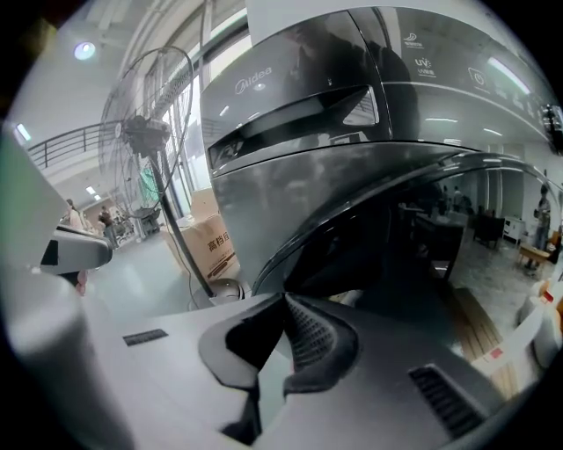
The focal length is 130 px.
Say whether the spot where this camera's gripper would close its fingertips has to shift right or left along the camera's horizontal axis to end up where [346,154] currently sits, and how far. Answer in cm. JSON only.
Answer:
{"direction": "right", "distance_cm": 5.2}

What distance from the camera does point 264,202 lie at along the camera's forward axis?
14.1cm

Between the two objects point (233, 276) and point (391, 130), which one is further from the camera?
point (233, 276)

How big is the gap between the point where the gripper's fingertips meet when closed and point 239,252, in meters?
0.127

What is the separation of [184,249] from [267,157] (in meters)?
0.789

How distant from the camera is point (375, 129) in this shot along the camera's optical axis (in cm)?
6.8

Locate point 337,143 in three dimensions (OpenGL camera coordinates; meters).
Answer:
(0.038, 0.061, -0.085)

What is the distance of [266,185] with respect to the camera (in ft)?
0.426

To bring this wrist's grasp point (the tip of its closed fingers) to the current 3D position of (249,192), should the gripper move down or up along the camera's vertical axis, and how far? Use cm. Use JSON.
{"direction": "up", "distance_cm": 9.1}

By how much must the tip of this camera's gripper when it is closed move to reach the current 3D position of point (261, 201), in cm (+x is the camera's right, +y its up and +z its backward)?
(-1.8, 8.0, -3.5)

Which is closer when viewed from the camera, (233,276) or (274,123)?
(274,123)

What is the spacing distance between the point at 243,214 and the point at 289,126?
0.115 meters

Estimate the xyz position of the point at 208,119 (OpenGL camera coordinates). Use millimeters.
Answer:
(-98, 139, -131)

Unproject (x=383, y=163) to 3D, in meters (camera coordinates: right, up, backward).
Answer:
(0.069, 0.044, -0.075)

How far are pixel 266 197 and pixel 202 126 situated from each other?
5.74 inches

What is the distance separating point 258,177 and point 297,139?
0.055 meters

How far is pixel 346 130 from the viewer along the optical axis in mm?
78

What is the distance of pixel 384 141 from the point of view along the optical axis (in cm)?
6.8

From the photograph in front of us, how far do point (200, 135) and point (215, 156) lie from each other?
2.038m

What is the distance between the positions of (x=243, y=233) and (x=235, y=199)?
4.9 cm

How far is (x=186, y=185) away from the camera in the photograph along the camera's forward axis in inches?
79.61

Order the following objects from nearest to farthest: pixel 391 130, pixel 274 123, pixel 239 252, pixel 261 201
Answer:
pixel 391 130
pixel 274 123
pixel 261 201
pixel 239 252

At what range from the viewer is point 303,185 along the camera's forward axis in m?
0.112

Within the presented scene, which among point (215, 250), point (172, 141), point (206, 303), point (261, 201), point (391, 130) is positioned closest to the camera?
point (391, 130)

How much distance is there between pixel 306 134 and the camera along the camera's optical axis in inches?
3.60

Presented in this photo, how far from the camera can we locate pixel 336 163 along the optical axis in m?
0.092

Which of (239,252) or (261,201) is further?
(239,252)
